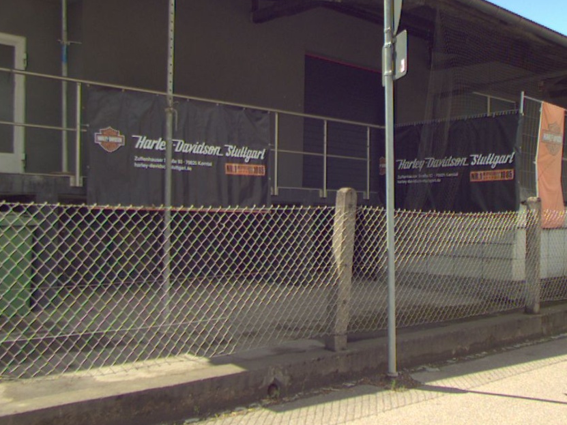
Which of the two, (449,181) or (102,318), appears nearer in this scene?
(102,318)

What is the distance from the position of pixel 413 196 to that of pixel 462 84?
204 inches

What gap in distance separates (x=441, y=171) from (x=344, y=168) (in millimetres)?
3464

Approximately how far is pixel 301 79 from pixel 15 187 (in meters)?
6.24

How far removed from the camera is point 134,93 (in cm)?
818

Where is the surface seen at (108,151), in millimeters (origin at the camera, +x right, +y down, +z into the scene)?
(-2041, -684, 7922)

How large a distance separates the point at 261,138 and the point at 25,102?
3.32 meters

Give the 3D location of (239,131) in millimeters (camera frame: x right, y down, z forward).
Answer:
(-607, -1061, 9225)

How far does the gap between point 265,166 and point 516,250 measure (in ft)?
12.1

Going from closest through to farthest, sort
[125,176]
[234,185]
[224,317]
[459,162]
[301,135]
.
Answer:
[224,317] < [125,176] < [234,185] < [459,162] < [301,135]

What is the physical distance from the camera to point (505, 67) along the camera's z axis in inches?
665

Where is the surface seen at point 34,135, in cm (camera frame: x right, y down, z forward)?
(-351, -105, 957)

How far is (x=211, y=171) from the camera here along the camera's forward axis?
8890 mm

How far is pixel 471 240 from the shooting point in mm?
9930

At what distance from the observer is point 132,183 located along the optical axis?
321 inches

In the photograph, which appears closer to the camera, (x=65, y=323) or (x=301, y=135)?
(x=65, y=323)

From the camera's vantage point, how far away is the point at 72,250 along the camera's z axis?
9.46 meters

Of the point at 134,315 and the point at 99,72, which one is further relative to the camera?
the point at 99,72

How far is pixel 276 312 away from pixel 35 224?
2.79 m

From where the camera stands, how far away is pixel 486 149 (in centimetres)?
973

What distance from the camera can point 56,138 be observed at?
9.79 m

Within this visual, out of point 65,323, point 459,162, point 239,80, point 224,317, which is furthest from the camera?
point 239,80

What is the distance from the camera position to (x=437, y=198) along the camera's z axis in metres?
10.3
